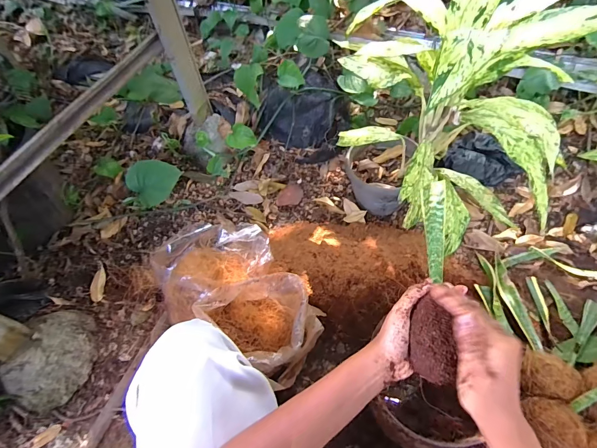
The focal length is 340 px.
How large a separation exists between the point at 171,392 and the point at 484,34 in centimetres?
68.1

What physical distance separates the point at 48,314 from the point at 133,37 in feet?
4.873

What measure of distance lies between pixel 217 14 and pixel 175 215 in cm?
107.5

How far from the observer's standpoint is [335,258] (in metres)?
0.935

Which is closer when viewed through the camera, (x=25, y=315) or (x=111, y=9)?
(x=25, y=315)

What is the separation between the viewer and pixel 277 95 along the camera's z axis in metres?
1.130

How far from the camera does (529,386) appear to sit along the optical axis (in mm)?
722

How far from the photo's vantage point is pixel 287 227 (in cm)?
111.2

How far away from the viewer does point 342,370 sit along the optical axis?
16.10 inches

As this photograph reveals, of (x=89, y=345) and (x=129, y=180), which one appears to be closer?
(x=89, y=345)

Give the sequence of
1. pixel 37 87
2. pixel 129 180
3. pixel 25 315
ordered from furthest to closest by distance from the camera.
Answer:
pixel 37 87
pixel 129 180
pixel 25 315

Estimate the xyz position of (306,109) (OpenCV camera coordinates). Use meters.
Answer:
(0.027, -0.386, 1.140)

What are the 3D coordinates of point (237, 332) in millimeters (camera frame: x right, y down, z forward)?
(-134, 237, 742)

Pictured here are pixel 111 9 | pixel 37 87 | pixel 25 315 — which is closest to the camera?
pixel 25 315

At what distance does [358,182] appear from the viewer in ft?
3.234

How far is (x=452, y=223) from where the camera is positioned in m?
0.770

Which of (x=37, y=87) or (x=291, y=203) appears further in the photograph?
(x=37, y=87)

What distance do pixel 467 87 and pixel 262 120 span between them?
2.215ft

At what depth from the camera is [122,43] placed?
5.591 ft

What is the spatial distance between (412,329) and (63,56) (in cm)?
188.3

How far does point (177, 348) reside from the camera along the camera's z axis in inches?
17.22

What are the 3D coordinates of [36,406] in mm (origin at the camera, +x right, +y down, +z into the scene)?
(-584, 406, 756)

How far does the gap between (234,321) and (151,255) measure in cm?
41.0
